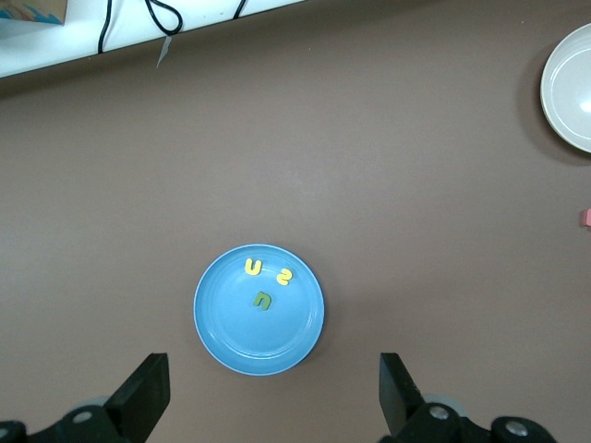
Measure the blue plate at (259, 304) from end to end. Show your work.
Real size ≈ 19.7 cm
Opposite edges: (259, 245), (259, 375)
Size in the image = 375 − 245 = 130 px
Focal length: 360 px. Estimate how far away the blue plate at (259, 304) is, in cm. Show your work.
Distance from the camera = focal length × real size ÷ size in the image = 360 × 19.7 ÷ 130 = 54.6 cm
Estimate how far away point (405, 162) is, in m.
0.550
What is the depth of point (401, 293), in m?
0.549
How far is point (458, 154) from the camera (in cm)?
54.6
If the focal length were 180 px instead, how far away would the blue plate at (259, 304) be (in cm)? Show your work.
Distance from the camera = focal length × real size ÷ size in the image = 180 × 19.7 ÷ 130 = 27.3 cm
